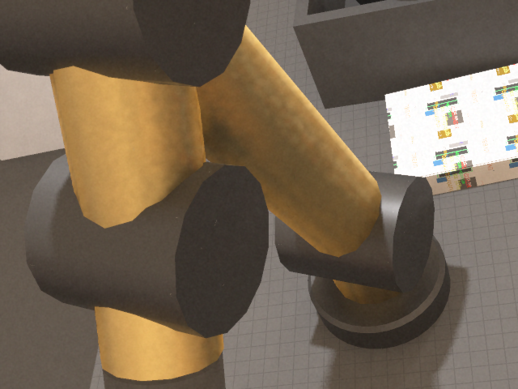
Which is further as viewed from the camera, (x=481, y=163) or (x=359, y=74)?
(x=359, y=74)

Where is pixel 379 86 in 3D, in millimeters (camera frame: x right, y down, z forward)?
(127, -115, 900)

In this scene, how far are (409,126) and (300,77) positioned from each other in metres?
0.189

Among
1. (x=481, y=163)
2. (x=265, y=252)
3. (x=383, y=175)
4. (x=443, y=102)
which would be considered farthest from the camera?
(x=443, y=102)

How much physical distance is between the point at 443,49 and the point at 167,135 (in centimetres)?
50.7

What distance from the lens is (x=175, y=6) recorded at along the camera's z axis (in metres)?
0.363

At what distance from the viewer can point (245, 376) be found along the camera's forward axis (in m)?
0.756

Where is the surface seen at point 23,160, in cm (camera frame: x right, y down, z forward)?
(-61.1, -8.9, 220.5)

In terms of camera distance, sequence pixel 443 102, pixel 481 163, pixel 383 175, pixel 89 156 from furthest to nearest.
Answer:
1. pixel 443 102
2. pixel 481 163
3. pixel 383 175
4. pixel 89 156

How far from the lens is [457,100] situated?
83.8cm

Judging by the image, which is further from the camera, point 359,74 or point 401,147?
point 359,74

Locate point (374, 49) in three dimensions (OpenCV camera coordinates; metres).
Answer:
(0.117, -0.147, 0.861)

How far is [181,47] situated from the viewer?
1.218 ft

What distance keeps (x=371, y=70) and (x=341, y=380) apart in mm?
333

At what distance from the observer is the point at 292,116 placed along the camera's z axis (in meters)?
0.500

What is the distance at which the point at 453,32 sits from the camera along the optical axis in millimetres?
831

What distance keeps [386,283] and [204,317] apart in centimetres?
24.7

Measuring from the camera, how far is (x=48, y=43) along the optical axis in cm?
37.7

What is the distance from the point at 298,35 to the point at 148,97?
1.590ft

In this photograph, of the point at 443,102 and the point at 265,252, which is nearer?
the point at 265,252

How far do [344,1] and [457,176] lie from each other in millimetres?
335

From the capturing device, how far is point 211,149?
1.589 feet

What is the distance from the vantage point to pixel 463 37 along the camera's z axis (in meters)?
0.835
